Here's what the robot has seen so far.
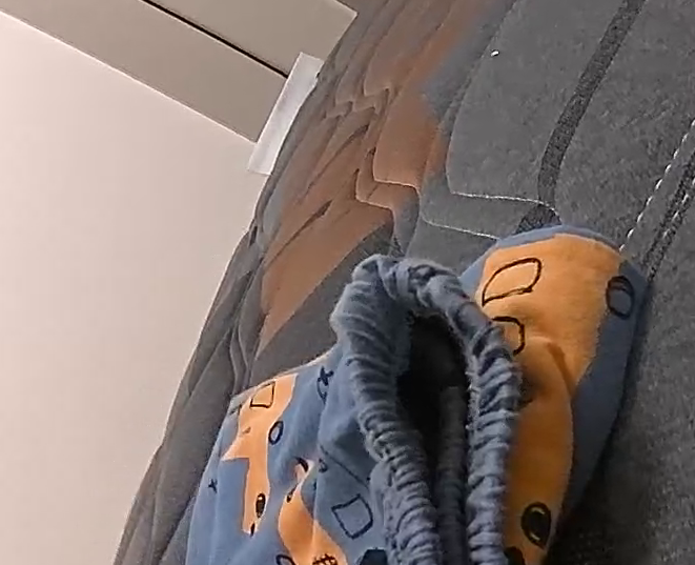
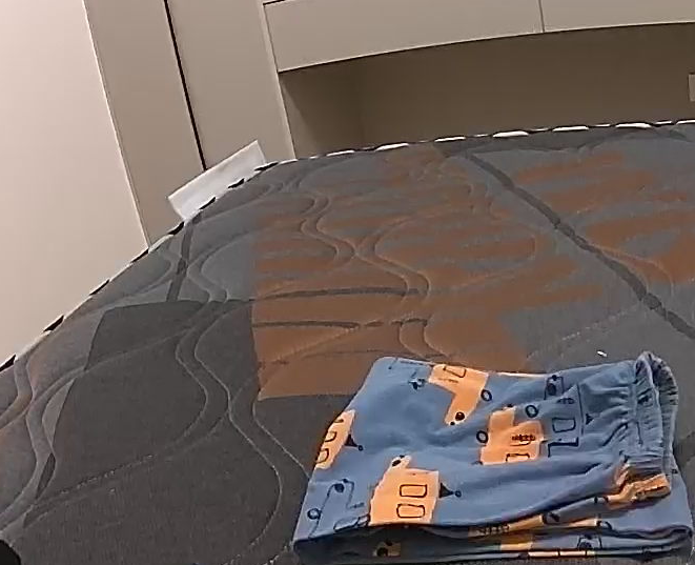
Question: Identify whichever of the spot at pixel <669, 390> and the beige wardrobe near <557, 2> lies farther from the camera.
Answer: The beige wardrobe near <557, 2>.

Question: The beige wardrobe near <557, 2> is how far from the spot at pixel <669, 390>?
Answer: 143.3cm.

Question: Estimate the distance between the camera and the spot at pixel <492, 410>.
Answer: 54.0cm.

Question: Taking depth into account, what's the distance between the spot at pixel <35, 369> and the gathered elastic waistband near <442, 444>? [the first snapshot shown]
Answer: 169.6cm.

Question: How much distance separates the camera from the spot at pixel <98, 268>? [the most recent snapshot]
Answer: 208.7cm.

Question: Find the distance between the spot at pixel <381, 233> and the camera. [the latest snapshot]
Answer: 104.1cm.

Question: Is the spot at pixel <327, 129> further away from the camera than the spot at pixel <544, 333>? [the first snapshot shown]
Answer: Yes.

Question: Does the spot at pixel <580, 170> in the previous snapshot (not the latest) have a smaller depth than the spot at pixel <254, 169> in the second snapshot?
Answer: Yes.

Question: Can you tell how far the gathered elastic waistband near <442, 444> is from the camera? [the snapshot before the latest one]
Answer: 12.9cm.

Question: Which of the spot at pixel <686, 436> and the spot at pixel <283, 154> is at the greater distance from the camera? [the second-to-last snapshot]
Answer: The spot at pixel <283, 154>.

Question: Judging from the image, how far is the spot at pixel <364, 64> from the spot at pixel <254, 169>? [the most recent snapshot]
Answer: 82.3cm.

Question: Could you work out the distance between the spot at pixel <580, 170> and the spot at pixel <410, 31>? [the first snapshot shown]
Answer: 50.9cm.

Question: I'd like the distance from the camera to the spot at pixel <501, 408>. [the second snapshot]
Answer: 54.0cm.

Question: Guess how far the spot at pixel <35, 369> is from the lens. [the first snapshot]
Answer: 165.6cm.

